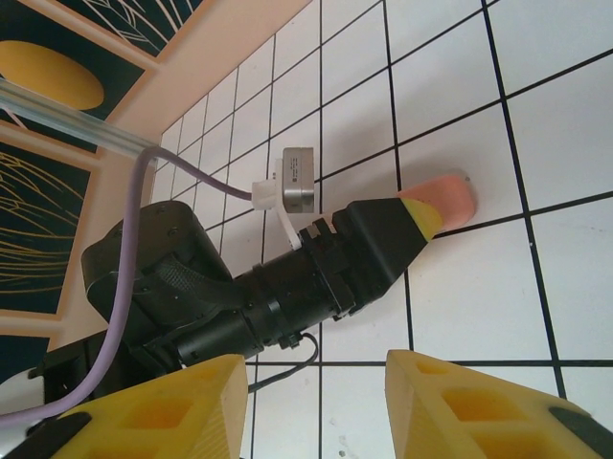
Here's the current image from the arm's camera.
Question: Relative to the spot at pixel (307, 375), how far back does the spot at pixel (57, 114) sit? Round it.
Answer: 0.40 metres

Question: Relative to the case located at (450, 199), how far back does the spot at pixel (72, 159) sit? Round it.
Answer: 0.51 metres

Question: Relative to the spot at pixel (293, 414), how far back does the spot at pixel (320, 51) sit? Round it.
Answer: 0.13 metres

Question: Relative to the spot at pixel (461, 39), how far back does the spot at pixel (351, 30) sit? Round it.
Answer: 0.12 metres

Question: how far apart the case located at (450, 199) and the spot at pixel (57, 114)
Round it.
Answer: 0.83 metres

